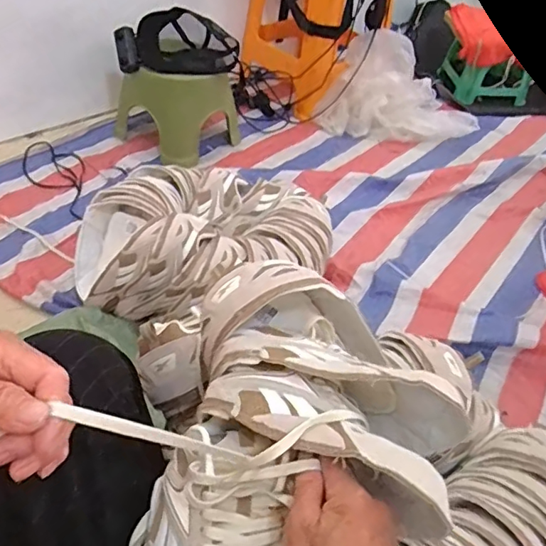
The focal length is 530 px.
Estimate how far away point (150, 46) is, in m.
1.302
